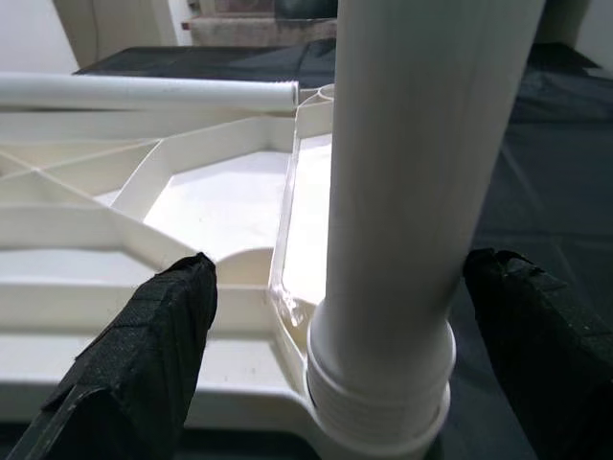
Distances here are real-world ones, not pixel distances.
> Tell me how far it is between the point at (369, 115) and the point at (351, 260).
about 34 millimetres
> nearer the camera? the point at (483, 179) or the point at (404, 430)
the point at (483, 179)
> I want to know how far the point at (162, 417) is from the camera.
about 68 millimetres
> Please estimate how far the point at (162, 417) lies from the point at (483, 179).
about 77 millimetres
